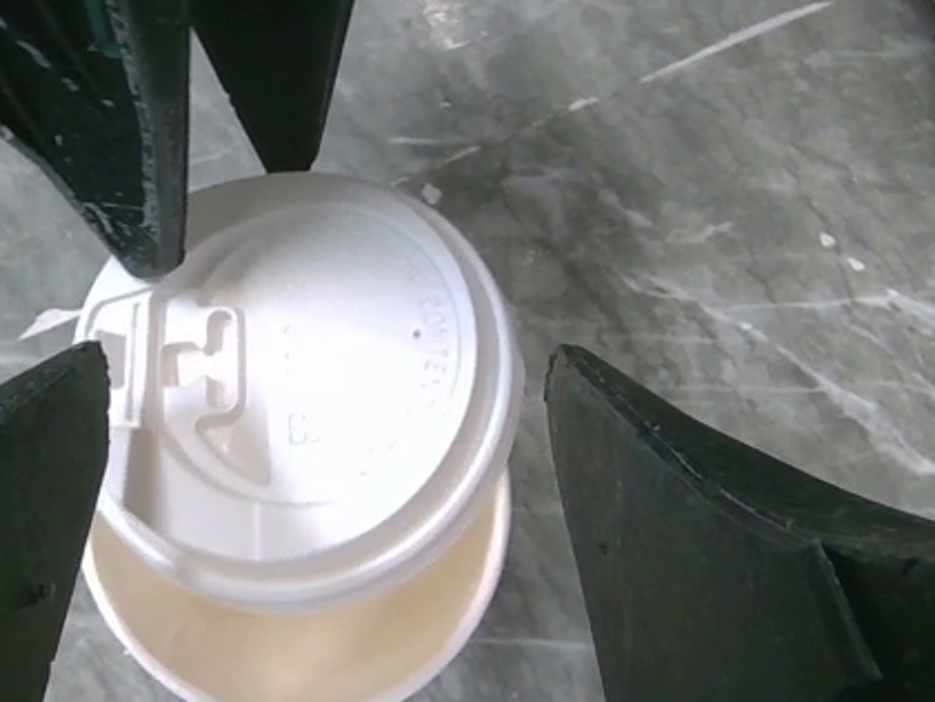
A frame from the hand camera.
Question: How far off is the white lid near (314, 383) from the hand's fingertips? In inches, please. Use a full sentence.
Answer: The white lid near (314, 383) sits 0.5in from the gripper's fingertips.

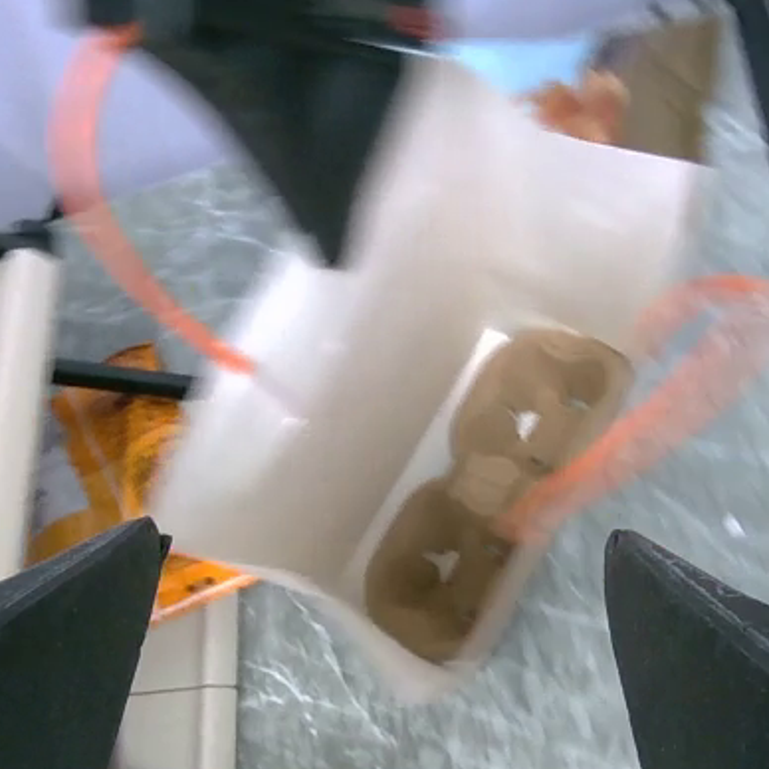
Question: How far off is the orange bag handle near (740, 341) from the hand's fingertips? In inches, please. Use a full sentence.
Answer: The orange bag handle near (740, 341) sits 17.1in from the gripper's fingertips.

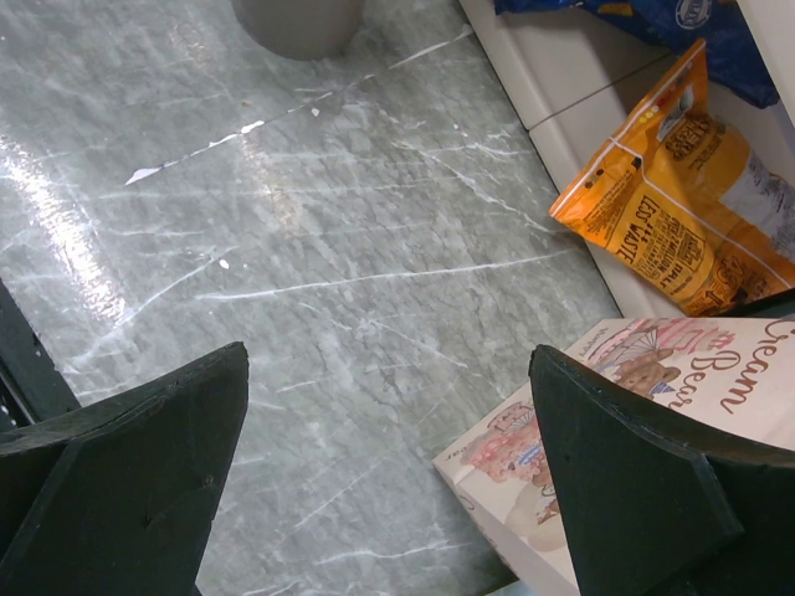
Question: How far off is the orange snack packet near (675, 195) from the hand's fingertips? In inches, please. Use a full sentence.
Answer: The orange snack packet near (675, 195) sits 14.5in from the gripper's fingertips.

